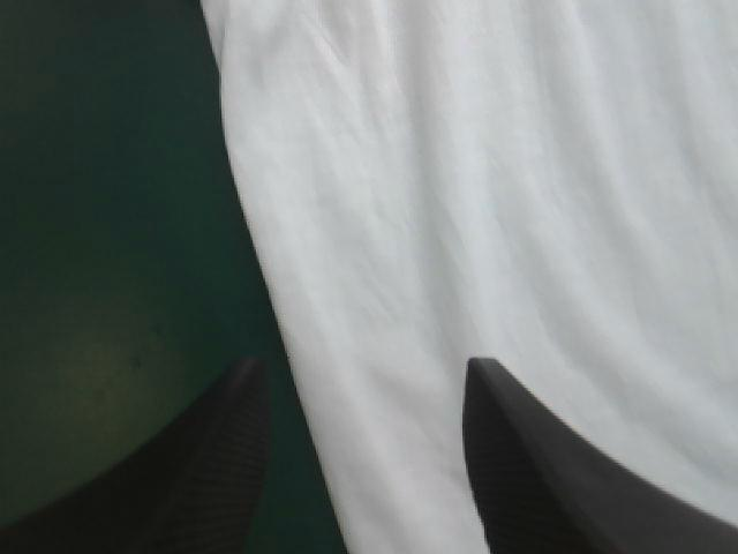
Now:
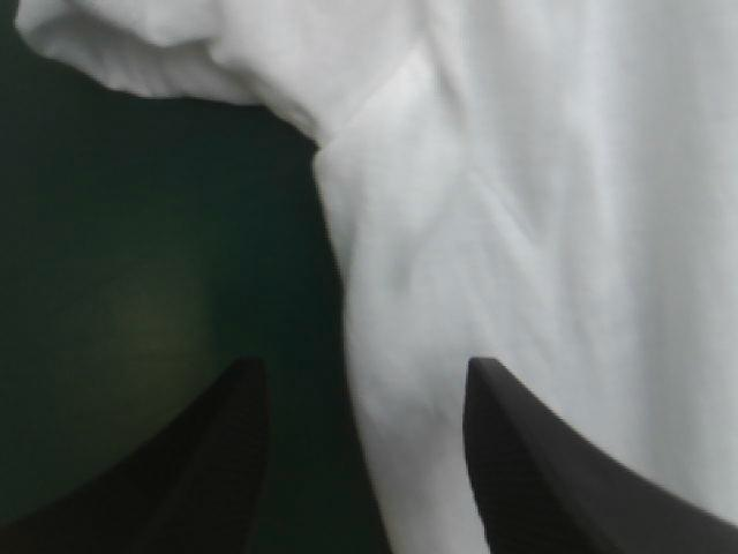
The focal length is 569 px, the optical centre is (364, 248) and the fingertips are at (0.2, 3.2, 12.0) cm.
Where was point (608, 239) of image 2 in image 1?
[386, 58]
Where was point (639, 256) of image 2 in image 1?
[407, 73]
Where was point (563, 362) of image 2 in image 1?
[368, 143]
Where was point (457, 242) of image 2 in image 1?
[295, 60]
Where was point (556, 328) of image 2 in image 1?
[362, 120]
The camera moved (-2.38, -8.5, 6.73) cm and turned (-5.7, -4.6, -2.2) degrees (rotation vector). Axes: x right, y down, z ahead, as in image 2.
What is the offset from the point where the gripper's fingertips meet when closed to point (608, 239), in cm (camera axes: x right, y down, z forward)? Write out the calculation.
Match in image 1: (386, 58)
Lens distortion: small
Corrected for the turn = (386, 58) rotated by (5.7, 4.6, 2.2) degrees = (443, -7)
Parallax in y = -7 − 239 = -246 px
Pixels from centre = -7 − 248 = -255 px
Depth = (focal length × move down − pixels from centre × move ahead) / parallax = (569 × (-8.5) − (-255) × 6.73) / (-246) = (-4836.5 − (-1716.15)) / (-246) = -3120.35 / (-246) = 12.7 cm
Right of the camera = (x − centre x) × depth / focal length = (608 − 364) × 12.7 / 569 = 5.4 cm
Down from the camera = (y − centre y) × depth / focal length = (239 − 248) × 12.7 / 569 = -0.2 cm
From the fingertips = (right, down, depth) − fingertips = (5.4, -0.2, 12.7) − (0.2, 3.2, 12.0) = (5.2, -3.4, 0.7) cm
If I closed now, would that point be between the fingertips? no
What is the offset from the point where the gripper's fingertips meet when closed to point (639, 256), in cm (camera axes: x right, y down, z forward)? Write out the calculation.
Match in image 1: (407, 73)
Lens distortion: small
Corrected for the turn = (407, 73) rotated by (5.7, 4.6, 2.2) degrees = (464, 10)
Parallax in y = 10 − 256 = -246 px
Pixels from centre = 10 − 248 = -238 px
Depth = (focal length × move down − pixels from centre × move ahead) / parallax = (569 × (-8.5) − (-238) × 6.73) / (-246) = (-4836.5 − (-1601.74)) / (-246) = -3234.76 / (-246) = 13.1 cm
Right of the camera = (x − centre x) × depth / focal length = (639 − 364) × 13.1 / 569 = 6.3 cm
Down from the camera = (y − centre y) × depth / focal length = (256 − 248) × 13.1 / 569 = 0.2 cm
From the fingertips = (right, down, depth) − fingertips = (6.3, 0.2, 13.1) − (0.2, 3.2, 12.0) = (6.1, -3.0, 1.1) cm
If I closed now, would that point be between the fingertips? no
